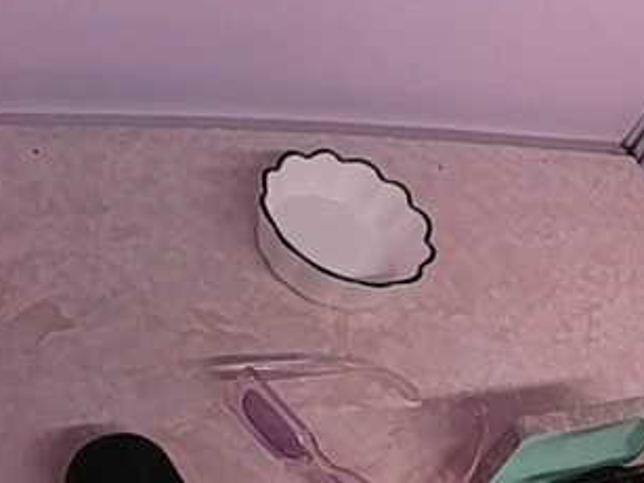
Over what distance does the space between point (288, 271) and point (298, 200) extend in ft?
0.281

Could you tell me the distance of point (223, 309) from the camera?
50.3 centimetres

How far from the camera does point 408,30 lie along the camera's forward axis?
2.258 ft

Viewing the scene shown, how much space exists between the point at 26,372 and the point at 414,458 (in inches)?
10.02

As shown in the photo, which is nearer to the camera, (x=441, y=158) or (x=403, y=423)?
(x=403, y=423)

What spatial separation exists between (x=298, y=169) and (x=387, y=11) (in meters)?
0.190

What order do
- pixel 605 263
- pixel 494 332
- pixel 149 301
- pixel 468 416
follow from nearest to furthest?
pixel 149 301 → pixel 468 416 → pixel 494 332 → pixel 605 263

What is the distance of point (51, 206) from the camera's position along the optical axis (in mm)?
507

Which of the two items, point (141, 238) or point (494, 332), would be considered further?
point (494, 332)

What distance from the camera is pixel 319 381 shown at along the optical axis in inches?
19.37

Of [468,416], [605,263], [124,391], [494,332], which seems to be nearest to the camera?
[124,391]

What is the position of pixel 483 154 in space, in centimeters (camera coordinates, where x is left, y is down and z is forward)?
(-17.5, -9.4, 78.6)

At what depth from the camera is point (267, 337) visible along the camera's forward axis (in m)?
0.501

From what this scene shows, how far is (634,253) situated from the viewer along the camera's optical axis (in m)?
0.772

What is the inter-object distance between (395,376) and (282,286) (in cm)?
10.5

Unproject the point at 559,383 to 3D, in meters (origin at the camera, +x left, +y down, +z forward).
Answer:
(-0.195, 0.115, 0.580)

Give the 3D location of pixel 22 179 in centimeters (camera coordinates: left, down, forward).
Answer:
(22.0, -4.6, 51.4)

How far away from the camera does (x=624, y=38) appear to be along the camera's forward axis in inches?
32.32

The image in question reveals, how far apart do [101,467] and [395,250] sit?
11.89 inches

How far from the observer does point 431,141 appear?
75.9cm

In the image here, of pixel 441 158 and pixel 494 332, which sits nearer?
pixel 494 332

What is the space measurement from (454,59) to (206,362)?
43.6cm

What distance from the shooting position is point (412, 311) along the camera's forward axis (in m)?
0.573
